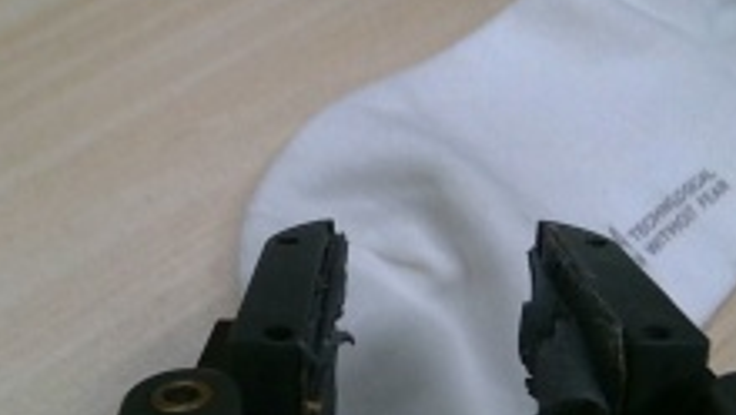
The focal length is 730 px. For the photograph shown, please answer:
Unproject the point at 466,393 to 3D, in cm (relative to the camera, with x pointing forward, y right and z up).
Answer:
(11.0, 1.5, -2.9)

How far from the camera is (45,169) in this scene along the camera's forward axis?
138mm

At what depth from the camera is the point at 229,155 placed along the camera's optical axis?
0.146m

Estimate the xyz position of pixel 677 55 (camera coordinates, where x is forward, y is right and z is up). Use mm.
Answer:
(183, 77, 38)

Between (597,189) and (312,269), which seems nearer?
(312,269)

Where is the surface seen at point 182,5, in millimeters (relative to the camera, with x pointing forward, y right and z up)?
(168, -42, 46)

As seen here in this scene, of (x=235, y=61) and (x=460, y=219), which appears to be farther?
(x=235, y=61)

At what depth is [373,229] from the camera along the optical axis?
0.437 ft

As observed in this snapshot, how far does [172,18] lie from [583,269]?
0.384 ft

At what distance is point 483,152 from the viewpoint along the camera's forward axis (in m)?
0.155

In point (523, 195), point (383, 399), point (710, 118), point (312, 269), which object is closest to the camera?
point (312, 269)

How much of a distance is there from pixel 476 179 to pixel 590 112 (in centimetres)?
4.2

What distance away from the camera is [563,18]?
184 millimetres

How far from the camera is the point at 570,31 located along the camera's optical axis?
0.182 meters

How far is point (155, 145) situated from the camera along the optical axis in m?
0.145

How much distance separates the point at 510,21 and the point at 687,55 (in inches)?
1.81

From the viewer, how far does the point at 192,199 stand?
0.139m

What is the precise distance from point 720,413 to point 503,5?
13.8cm

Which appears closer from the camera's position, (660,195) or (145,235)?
(145,235)

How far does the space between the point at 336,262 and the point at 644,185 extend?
0.091m

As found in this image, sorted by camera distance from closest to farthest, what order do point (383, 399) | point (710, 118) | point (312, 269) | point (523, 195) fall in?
point (312, 269) < point (383, 399) < point (523, 195) < point (710, 118)

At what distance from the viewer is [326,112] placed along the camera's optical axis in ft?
0.510

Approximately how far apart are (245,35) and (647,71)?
96mm
